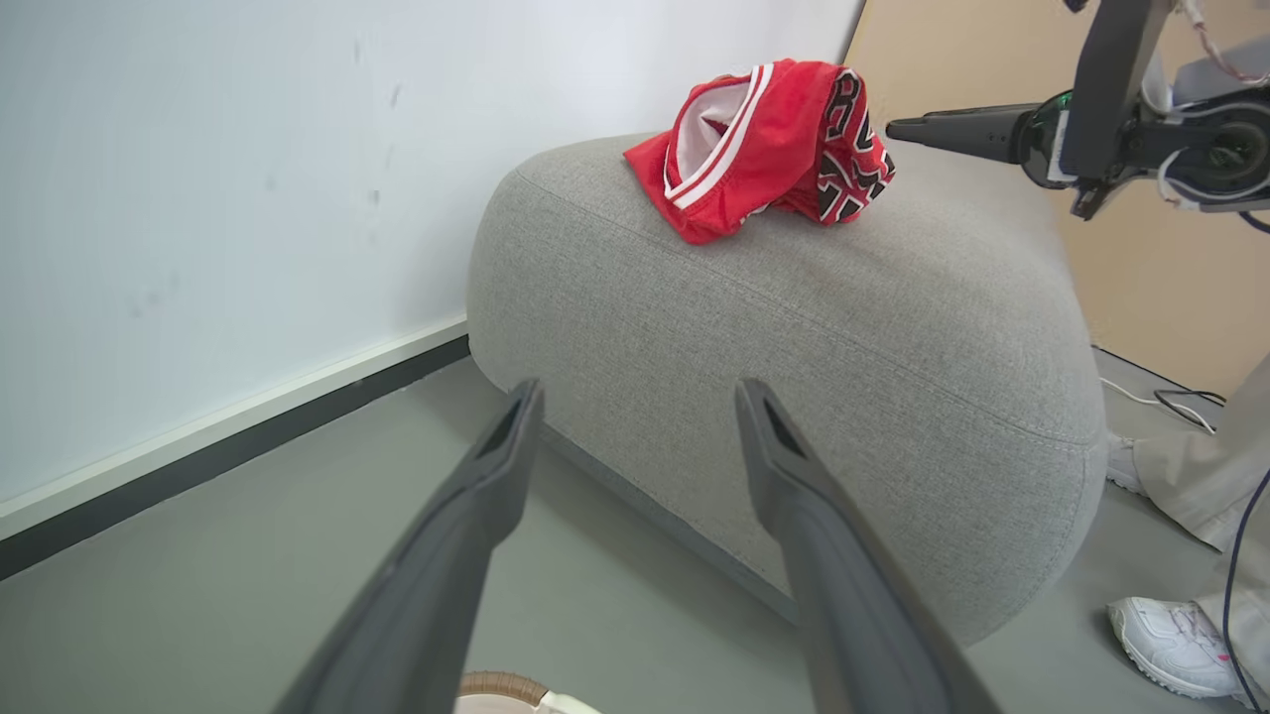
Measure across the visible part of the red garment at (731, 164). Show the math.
Actual size ≈ 16.7 cm
Opposite edges: (646, 190), (870, 124)
Size in the image = √((870 - 646)² + (190 - 124)²) = 234 px
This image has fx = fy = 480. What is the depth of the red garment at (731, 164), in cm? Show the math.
Depth = focal length · actual size / size in the image = 480 · 16.7 / 234 = 34.3 cm
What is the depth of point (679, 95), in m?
0.797
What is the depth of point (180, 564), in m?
0.404
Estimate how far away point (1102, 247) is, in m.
1.142
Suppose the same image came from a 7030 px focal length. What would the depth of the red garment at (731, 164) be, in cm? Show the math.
Depth = focal length · actual size / size in the image = 7030 · 16.7 / 234 = 501.7 cm
